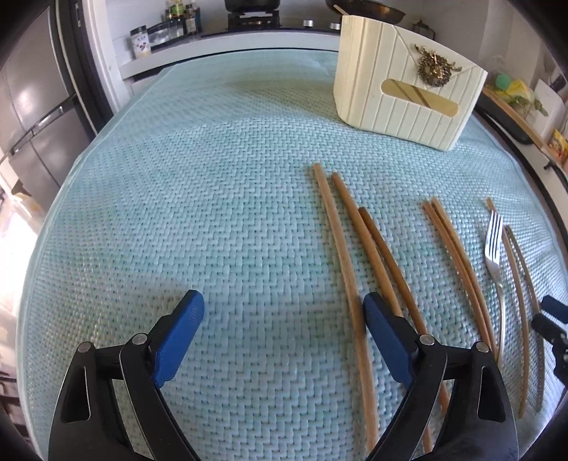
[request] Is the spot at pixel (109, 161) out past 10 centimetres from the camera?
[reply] yes
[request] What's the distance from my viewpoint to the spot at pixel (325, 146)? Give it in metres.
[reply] 0.188 metres
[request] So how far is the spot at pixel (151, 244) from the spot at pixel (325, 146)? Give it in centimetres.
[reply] 16.6 centimetres
